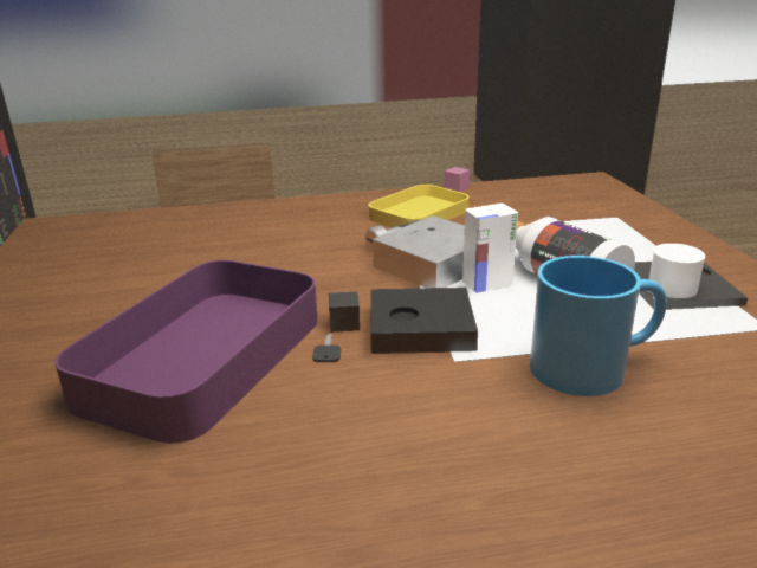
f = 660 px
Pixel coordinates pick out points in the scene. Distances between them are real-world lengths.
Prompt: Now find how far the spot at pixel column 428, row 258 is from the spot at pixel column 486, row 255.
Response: 6.1 centimetres

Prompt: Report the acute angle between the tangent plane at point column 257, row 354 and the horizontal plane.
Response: 90 deg

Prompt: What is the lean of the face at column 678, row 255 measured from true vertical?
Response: 89 deg

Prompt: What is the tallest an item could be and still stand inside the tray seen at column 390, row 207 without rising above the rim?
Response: 1.7 centimetres

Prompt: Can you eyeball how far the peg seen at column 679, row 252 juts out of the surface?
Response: 4.0 centimetres

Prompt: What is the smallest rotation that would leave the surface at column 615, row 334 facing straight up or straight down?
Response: 90 deg

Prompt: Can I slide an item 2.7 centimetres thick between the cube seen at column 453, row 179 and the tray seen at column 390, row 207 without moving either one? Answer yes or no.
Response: Yes

